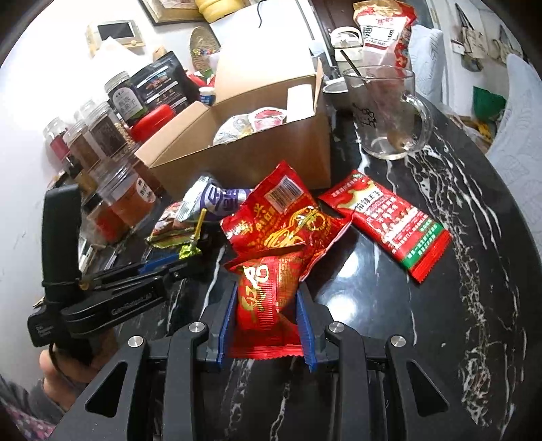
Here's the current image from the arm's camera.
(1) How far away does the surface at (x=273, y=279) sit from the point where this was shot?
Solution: ~0.104m
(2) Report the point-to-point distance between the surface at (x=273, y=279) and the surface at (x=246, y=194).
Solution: ~0.110m
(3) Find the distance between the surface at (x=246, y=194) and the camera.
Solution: ~0.194m
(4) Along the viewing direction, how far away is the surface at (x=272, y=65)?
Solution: ~0.327m
